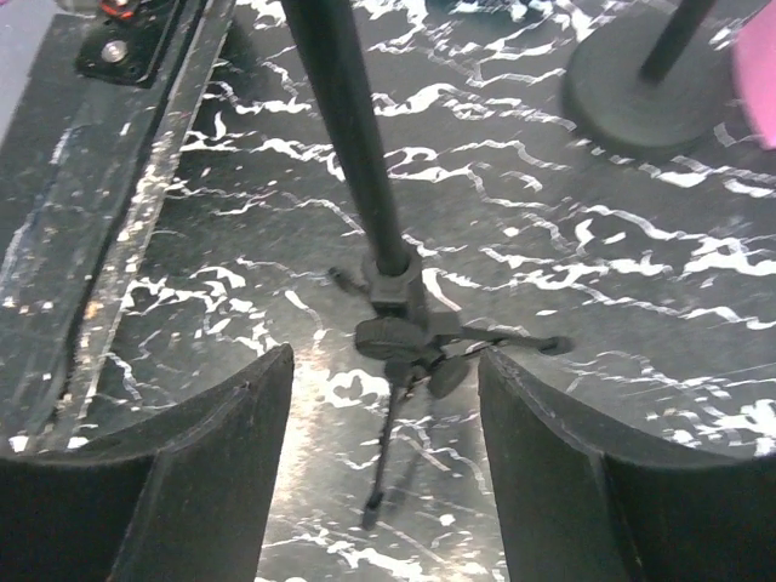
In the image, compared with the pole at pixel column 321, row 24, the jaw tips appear lower.
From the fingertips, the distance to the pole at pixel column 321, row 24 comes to 0.099 m.
